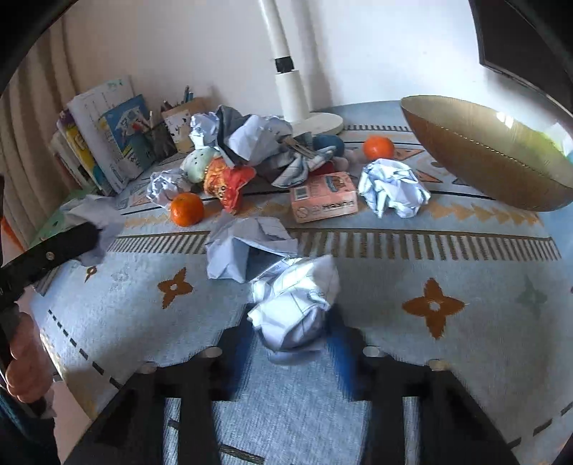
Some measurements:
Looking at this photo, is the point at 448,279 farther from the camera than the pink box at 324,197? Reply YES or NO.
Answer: NO
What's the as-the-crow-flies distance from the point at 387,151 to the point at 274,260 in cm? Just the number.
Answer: 17.8
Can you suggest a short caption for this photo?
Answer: Tidying a cluttered tabletop
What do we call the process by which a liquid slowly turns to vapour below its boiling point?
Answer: Evaporation
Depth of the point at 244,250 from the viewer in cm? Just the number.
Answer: 15.0
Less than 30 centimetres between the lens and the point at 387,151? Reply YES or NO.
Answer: YES
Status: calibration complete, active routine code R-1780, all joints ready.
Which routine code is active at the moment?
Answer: The active routine code is R-1780.
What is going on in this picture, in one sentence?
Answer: A dark gripper reaches over a patterned blue-grey surface scattered with crumpled items and other small things, with a big bowl at the side.
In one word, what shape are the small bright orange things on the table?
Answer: Round
